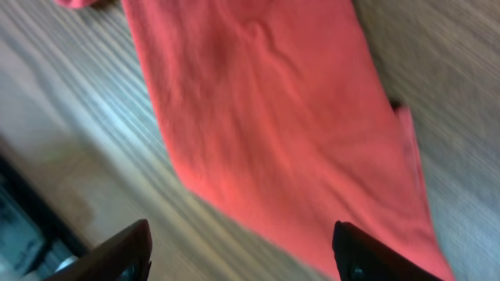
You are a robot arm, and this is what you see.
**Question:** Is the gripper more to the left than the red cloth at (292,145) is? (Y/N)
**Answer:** Y

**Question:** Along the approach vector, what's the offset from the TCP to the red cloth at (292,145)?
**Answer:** Along the tool axis, the red cloth at (292,145) sits beyond the tool tip by 92 mm.

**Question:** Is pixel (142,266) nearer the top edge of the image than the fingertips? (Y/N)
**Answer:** N.

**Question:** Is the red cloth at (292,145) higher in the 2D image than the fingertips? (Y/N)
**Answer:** Y.

